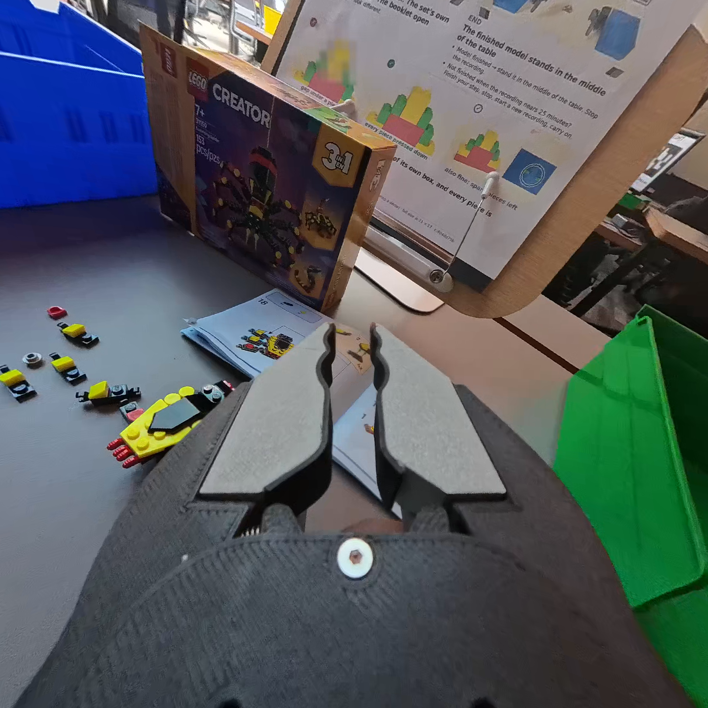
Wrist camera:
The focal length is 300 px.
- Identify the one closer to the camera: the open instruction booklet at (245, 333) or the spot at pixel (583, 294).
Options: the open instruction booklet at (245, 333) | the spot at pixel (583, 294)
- the open instruction booklet at (245, 333)
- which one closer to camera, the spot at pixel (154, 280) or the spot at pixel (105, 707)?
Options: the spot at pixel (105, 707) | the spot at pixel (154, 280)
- the spot at pixel (105, 707)
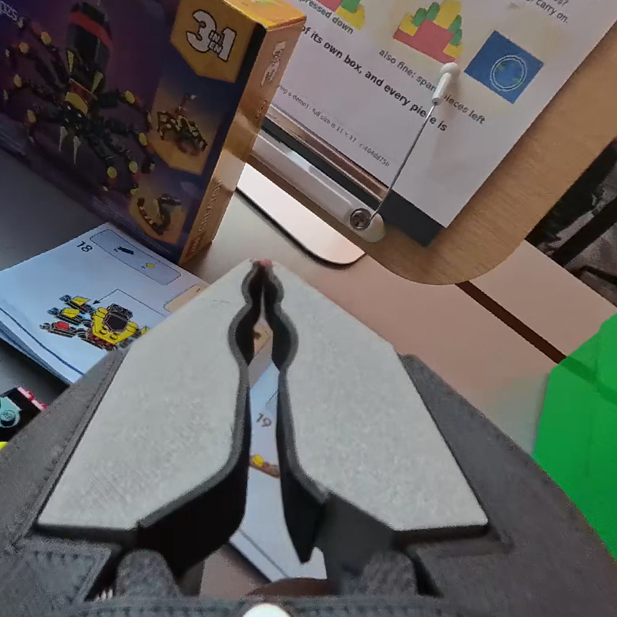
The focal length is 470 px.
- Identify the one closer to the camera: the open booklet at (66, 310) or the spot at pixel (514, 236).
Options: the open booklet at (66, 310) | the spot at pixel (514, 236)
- the open booklet at (66, 310)
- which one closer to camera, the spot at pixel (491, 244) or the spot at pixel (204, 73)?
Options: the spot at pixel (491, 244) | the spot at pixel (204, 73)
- the spot at pixel (204, 73)
